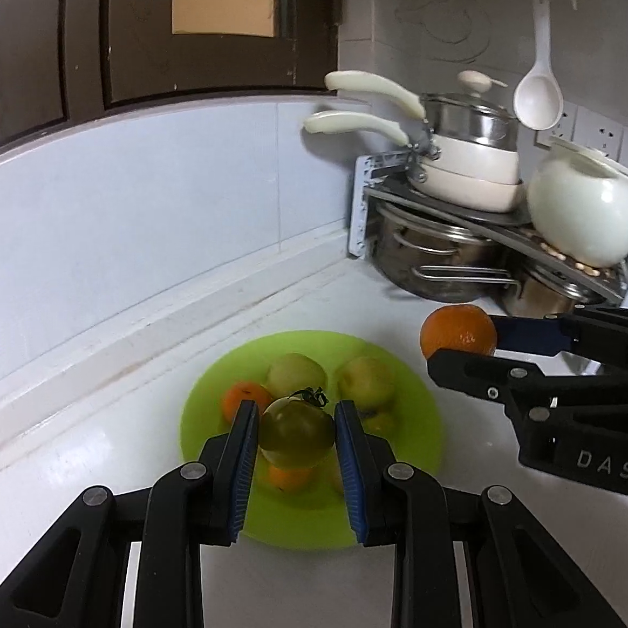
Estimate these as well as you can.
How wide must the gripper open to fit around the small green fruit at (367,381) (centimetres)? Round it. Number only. 5
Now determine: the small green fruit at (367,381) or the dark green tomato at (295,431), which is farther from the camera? small green fruit
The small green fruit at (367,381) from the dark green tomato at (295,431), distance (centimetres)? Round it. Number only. 17
